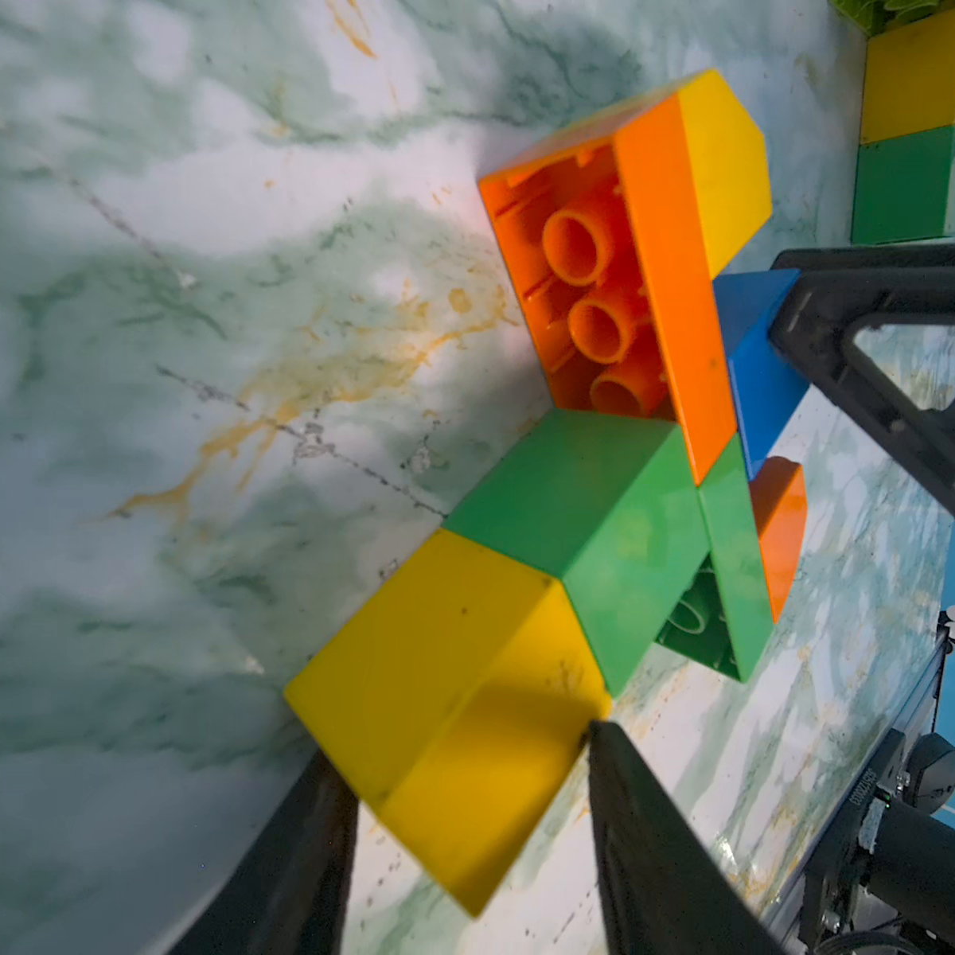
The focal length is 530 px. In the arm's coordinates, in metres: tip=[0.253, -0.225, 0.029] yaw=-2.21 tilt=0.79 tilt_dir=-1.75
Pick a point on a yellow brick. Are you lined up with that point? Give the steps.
Yellow brick: at (419, 663)
Where the gripper would land if lowered vertically: (463, 751)
Gap right in the image ≈ -0.011 m
Gap up in the image ≈ 0.021 m
Image right, in the arm's axes = (cos(yaw), sin(yaw)) = (cos(-2.21), sin(-2.21)) = (-0.597, -0.803)
Image up, in the arm's axes = (-sin(yaw), cos(yaw)) = (0.803, -0.597)
Move = gap right × image right + gap up × image up = -0.011 × (-0.597, -0.803) + 0.021 × (0.803, -0.597) = (0.023, -0.004) m
New position = tip + move = (0.253, -0.225) + (0.023, -0.004) = (0.276, -0.229) m
Distance to move = √(0.023² + (-0.004)²) = 0.023 m
Lined up (within 0.02 m)? 0.023 ≥ 0.02, so no
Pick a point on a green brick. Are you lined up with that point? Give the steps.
Green brick: at (584, 513)
Where the gripper would land if lowered vertically: (463, 751)
Gap right in the image ≈ 0.018 m
Gap up in the image ≈ 0.040 m
Image right, in the arm's axes = (cos(yaw), sin(yaw)) = (cos(-2.21), sin(-2.21)) = (-0.597, -0.803)
Image up, in the arm's axes = (-sin(yaw), cos(yaw)) = (0.803, -0.597)
Move = gap right × image right + gap up × image up = 0.018 × (-0.597, -0.803) + 0.040 × (0.803, -0.597) = (0.021, -0.038) m
New position = tip + move = (0.253, -0.225) + (0.021, -0.038) = (0.274, -0.263) m
Distance to move = √(0.021² + (-0.038)²) = 0.043 m
Lined up (within 0.02 m)? 0.043 ≥ 0.02, so no
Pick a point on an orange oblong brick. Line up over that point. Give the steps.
Orange oblong brick: at (668, 274)
Where the gripper would land if lowered vertically: (463, 751)
Gap right in the image ≈ 0.033 m
Gap up in the image ≈ 0.078 m
Image right, in the arm's axes = (cos(yaw), sin(yaw)) = (cos(-2.21), sin(-2.21)) = (-0.597, -0.803)
Image up, in the arm's axes = (-sin(yaw), cos(yaw)) = (0.803, -0.597)
Move = gap right × image right + gap up × image up = 0.033 × (-0.597, -0.803) + 0.078 × (0.803, -0.597) = (0.043, -0.073) m
New position = tip + move = (0.253, -0.225) + (0.043, -0.073) = (0.296, -0.298) m
Distance to move = √(0.043² + (-0.073)²) = 0.085 m
Already lined up (within 0.02 m)? 0.085 ≥ 0.02, so no
